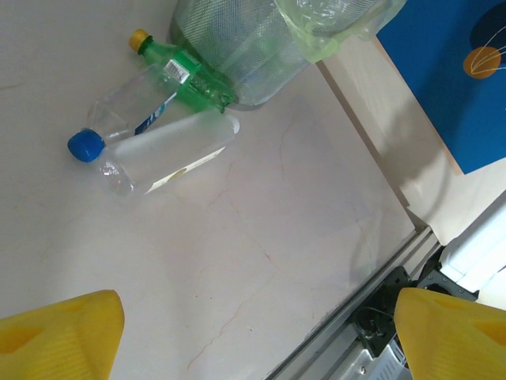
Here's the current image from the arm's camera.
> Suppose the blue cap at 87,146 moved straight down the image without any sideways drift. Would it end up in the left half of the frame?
Yes.
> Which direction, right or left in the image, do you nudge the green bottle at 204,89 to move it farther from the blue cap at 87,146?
Right.
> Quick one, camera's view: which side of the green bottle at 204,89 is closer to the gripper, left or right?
Right.
